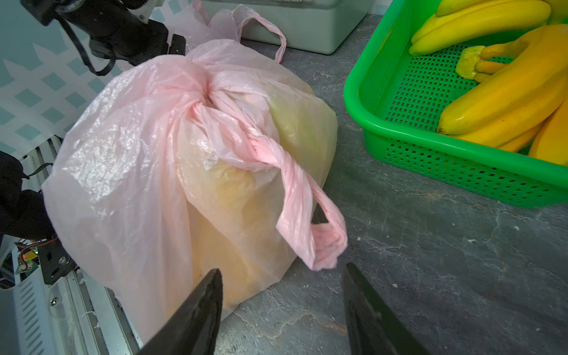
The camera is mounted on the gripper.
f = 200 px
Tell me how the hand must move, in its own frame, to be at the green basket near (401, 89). Right by 8.1 inches, up by 2.1 inches and forward by 11.9 inches.
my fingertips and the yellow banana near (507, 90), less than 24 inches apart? Yes.
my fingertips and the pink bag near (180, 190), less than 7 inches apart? Yes.
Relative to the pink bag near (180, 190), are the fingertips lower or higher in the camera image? Lower.
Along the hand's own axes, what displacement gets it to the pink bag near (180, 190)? Left by 2.5 inches, up by 0.8 inches and forward by 1.8 inches.
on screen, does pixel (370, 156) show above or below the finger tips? Above.
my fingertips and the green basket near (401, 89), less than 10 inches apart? No.
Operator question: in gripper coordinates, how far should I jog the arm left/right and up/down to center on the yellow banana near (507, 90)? Right by 8.5 inches and up by 2.7 inches.
